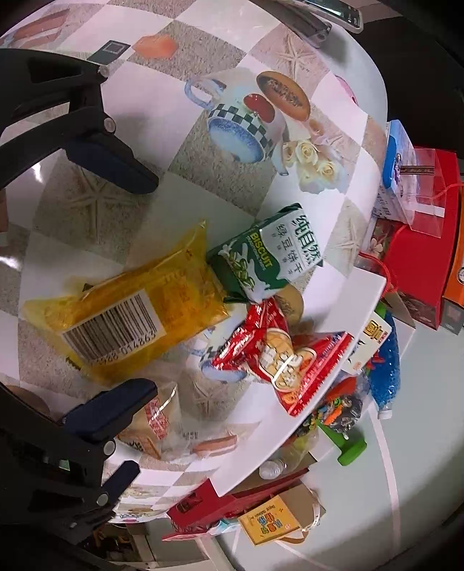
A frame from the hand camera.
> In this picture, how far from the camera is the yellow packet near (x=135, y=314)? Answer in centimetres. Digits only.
9.0
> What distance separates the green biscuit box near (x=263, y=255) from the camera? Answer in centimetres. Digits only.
12.7
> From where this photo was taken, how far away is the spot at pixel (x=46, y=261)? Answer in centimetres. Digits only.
10.3
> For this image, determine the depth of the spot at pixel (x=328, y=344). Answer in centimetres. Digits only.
13.2
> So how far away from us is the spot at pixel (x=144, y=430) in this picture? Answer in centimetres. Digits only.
11.0
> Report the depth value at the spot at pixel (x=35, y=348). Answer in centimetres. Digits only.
11.3
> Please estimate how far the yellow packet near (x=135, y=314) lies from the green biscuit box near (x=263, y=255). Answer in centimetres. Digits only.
7.9
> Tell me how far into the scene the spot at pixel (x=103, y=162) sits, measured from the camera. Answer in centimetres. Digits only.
7.1
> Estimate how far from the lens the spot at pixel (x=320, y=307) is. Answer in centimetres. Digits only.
18.5
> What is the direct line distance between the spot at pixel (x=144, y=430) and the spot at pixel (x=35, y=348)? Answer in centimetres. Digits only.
9.7
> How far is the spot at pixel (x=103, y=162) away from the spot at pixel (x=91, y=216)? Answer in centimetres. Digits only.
4.6
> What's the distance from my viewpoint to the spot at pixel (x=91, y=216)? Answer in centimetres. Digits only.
10.7
